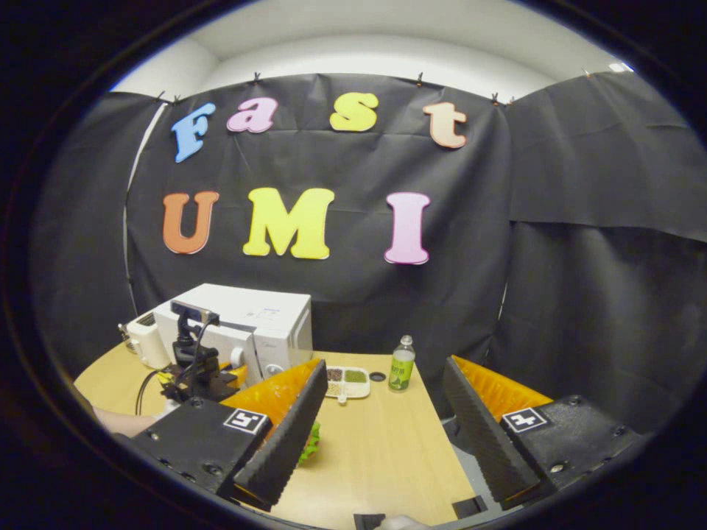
Question: what is distance of the spot at column 387, row 250 to the camera
(in mm)
Answer: Somewhere near 884 mm.

Question: For this image, determine the depth of the divided dish located at column 346, row 382. (in mm)
Answer: Estimated at 629 mm.

Question: Please tell me the depth of the green bottle located at column 403, row 364 as seen from the camera. (in mm)
Answer: About 557 mm from the camera.

Question: distance camera the wooden table located at column 375, row 442
(in mm)
Answer: The camera is 385 mm from the wooden table located at column 375, row 442.

Question: what is the distance from camera to the spot at column 500, row 248 minus the distance to the microwave located at column 255, row 324
(in mm)
Answer: 294 mm farther.

Question: What is the depth value of the spot at column 311, row 144? (in mm)
Answer: Roughly 851 mm.

Question: Tell me how far into the scene the spot at column 364, row 227 sits, measured from the camera. (in mm)
Answer: It's about 890 mm away.

